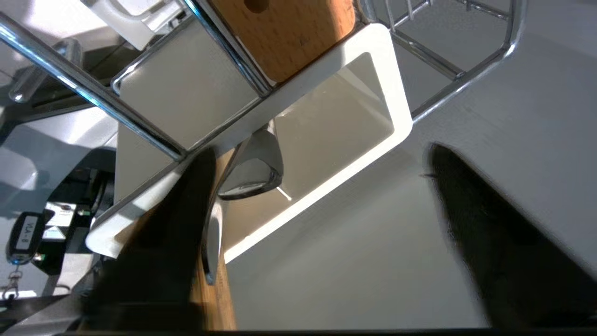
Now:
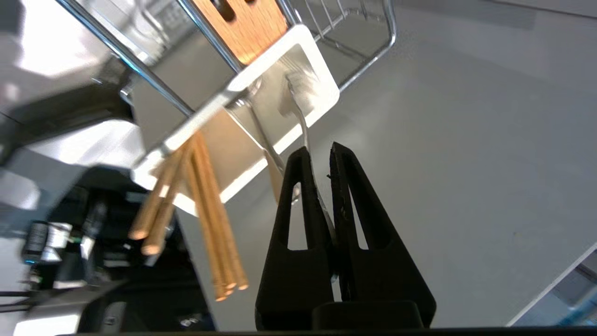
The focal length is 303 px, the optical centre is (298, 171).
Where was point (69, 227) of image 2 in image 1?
[74, 206]
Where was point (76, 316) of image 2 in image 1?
out of view
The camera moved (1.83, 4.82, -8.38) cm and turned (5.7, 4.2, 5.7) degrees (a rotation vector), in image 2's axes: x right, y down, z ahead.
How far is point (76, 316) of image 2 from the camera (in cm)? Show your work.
Match in image 1: out of view, so can't triangulate
Estimated depth: about 33.6 cm
